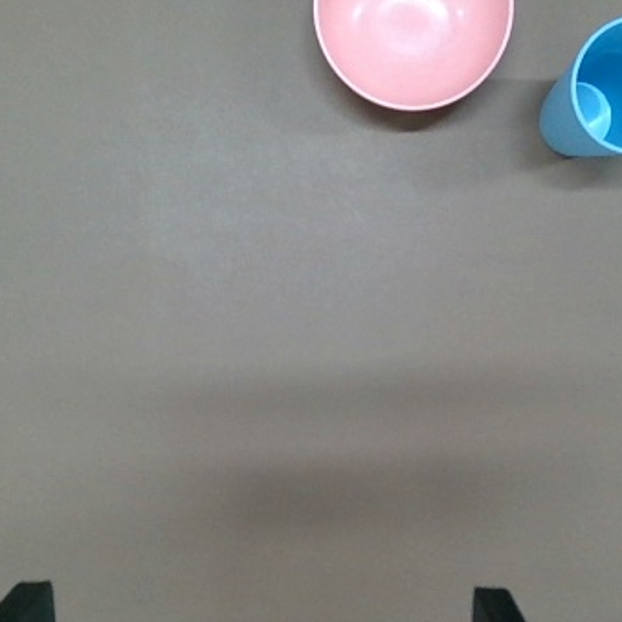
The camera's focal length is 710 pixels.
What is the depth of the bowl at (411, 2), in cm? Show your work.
Actual size: about 13.2 cm
Edge pixels: (314, 5), (512, 5)
Apparent size = 512 - 314 = 198 px
Depth = focal length * actual size / apparent size = 710 * 13.2 / 198 = 47.3 cm
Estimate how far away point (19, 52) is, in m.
0.524
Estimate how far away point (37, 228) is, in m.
0.539
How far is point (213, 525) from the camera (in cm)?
56.8
